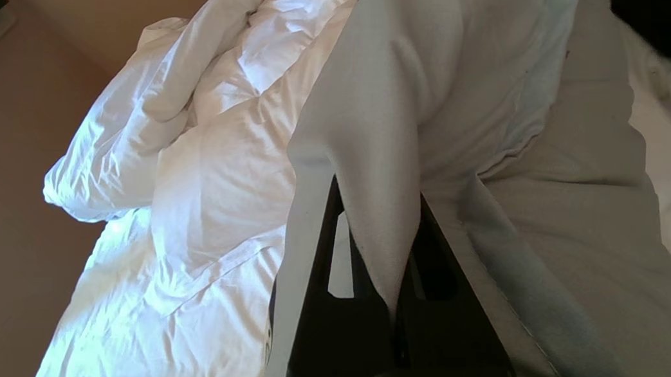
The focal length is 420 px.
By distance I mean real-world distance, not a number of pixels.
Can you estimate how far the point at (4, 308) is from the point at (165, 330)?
roughly 132.2 cm
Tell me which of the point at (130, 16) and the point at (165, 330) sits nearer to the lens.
the point at (165, 330)
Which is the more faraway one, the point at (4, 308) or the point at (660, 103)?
the point at (4, 308)
